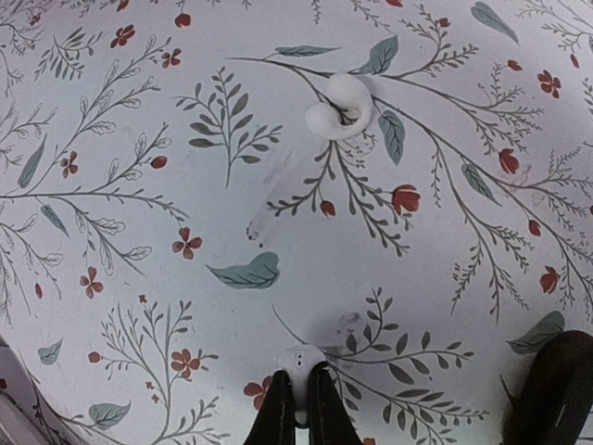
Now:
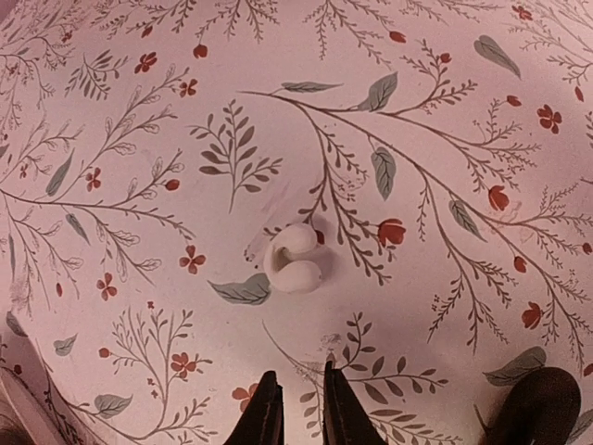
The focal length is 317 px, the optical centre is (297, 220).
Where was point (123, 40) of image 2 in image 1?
[97, 16]
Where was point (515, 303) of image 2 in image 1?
[533, 268]
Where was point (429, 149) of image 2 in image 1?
[437, 112]
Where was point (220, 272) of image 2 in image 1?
[220, 254]
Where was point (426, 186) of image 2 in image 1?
[437, 150]
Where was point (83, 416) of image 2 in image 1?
[78, 429]
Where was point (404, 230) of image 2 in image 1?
[419, 196]
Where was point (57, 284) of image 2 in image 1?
[36, 285]
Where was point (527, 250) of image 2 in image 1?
[540, 213]
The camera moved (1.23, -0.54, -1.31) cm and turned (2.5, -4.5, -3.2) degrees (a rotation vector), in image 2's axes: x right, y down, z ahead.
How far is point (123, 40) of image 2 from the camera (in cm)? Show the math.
In image 1: (97, 16)
Lens distortion: too large to triangulate
Depth ≈ 17.6 cm
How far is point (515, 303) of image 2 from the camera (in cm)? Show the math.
In image 1: (533, 268)
Lens distortion: too large to triangulate
Depth ≈ 11.2 cm
